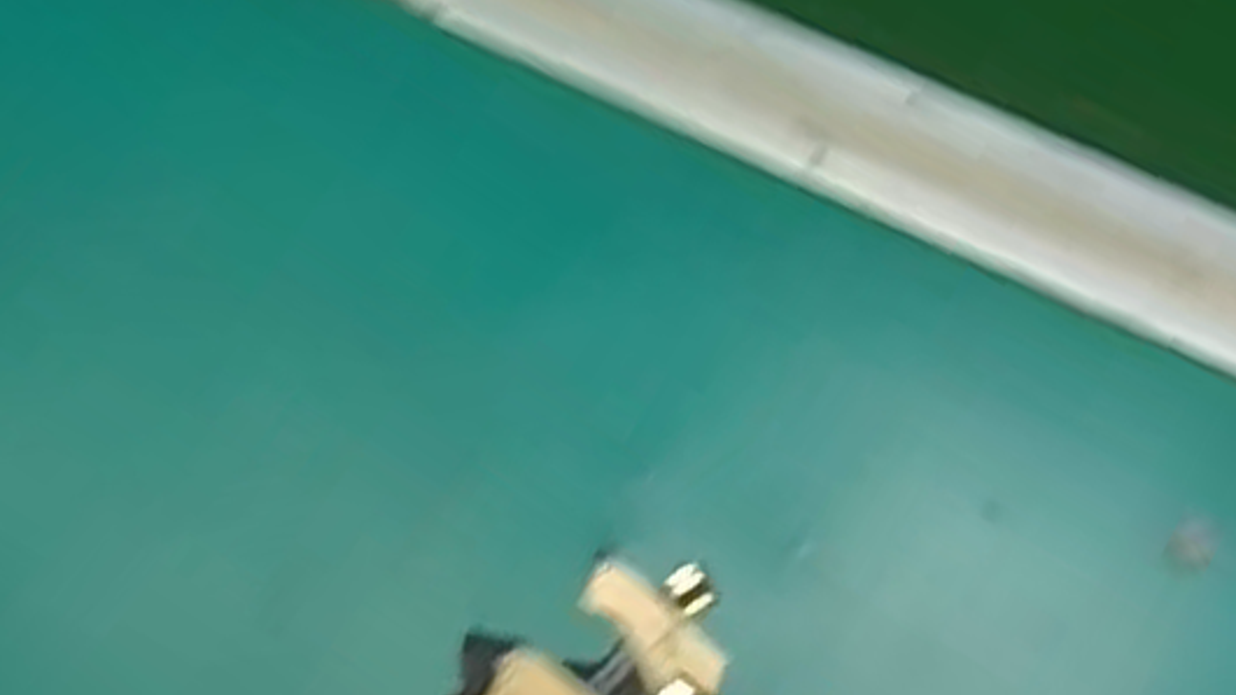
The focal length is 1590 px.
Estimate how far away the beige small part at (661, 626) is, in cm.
34.7
